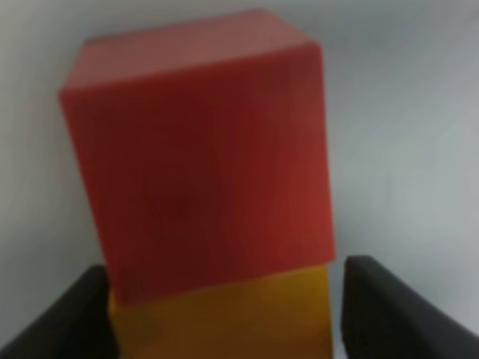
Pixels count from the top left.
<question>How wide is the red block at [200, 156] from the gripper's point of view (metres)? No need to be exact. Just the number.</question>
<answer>0.04</answer>
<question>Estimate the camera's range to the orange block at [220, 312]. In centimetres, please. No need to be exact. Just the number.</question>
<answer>10</answer>
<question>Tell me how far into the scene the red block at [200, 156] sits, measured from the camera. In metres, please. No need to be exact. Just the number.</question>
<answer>0.09</answer>
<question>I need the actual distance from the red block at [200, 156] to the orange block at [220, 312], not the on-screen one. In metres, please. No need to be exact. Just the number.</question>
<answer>0.04</answer>
